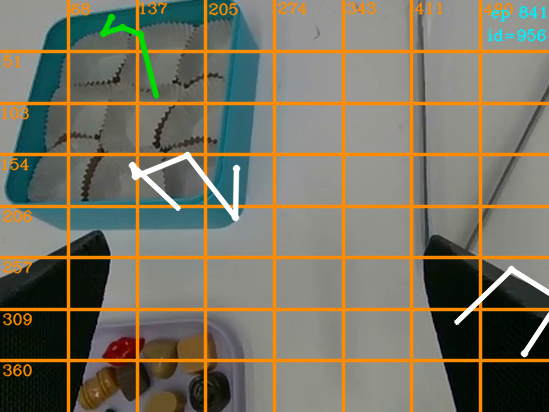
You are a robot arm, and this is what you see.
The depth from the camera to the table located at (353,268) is 373 mm.
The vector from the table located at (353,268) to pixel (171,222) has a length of 143 mm.
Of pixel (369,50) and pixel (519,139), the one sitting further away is pixel (369,50).
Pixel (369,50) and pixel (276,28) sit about 90 mm from each other.
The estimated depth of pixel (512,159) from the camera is 370 mm.
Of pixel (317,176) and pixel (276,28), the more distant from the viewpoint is pixel (276,28).
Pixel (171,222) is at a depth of 405 mm.
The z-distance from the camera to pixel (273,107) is 438 mm.
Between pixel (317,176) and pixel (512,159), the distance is 141 mm.
